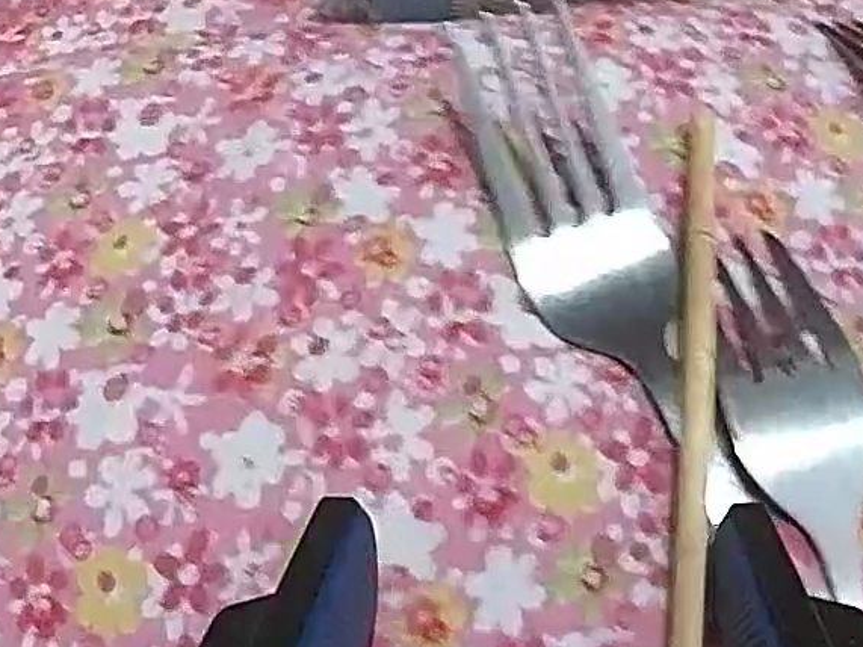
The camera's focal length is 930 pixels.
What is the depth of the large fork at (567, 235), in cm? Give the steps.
True span ≈ 2.7 cm
Opposite edges: (511, 261), (648, 199)
Span in pixels = √((648 − 511)² + (261 − 199)²) = 150 px
Distance from the camera = focal length × true span ÷ span in pixels = 930 × 2.7 ÷ 150 = 16.7 cm
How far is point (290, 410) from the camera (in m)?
0.138
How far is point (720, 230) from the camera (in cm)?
16.3
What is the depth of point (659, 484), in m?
0.137
